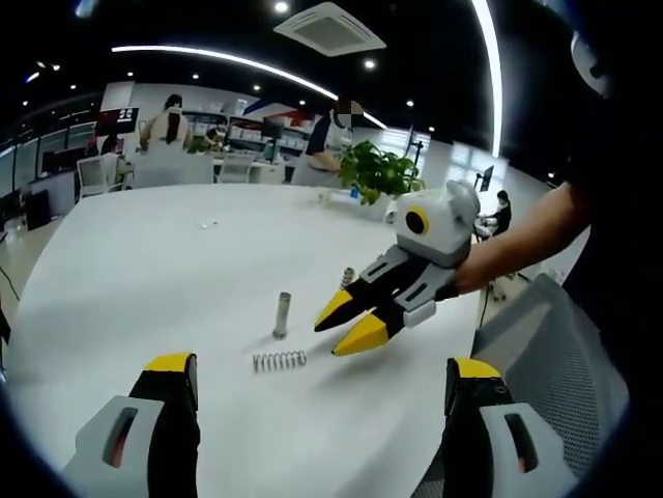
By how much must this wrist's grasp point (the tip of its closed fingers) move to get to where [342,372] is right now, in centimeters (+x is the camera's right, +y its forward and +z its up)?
(1.1, 9.0, -6.3)

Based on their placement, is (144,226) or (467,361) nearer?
(467,361)

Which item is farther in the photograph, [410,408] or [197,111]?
[197,111]

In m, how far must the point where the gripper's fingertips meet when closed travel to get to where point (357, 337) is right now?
0.060

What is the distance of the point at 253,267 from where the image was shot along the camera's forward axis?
14.11 inches

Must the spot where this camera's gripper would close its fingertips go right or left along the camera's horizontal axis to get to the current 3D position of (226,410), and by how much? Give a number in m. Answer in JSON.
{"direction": "left", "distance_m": 0.089}

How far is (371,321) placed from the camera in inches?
7.06

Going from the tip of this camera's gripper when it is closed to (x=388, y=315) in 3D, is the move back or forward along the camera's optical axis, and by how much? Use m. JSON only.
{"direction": "forward", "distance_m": 0.064}

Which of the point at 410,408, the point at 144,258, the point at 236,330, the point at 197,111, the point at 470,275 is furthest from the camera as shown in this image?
the point at 197,111

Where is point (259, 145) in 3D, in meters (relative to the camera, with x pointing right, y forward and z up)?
(-1.556, 4.310, 2.491)

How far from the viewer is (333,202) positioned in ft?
3.479

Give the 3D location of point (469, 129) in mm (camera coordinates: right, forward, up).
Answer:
(2899, 3239, 2616)

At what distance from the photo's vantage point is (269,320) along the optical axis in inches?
10.06

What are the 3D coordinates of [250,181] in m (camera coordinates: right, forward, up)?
(-1.078, 2.751, 1.037)

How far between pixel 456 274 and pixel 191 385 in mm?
233

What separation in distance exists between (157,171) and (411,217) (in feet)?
3.896

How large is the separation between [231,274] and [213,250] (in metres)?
0.093

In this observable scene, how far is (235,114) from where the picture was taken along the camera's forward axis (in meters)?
3.661

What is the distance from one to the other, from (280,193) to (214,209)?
0.454 meters

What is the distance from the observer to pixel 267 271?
1.169 ft

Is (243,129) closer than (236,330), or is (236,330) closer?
(236,330)

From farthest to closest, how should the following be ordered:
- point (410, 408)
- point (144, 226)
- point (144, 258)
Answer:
point (144, 226) > point (144, 258) > point (410, 408)

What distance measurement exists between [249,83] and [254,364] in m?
5.342

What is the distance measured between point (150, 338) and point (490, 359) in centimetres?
48.3

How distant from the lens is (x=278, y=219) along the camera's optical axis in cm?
62.7

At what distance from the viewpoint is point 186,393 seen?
0.063 metres

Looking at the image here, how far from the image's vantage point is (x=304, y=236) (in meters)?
0.551
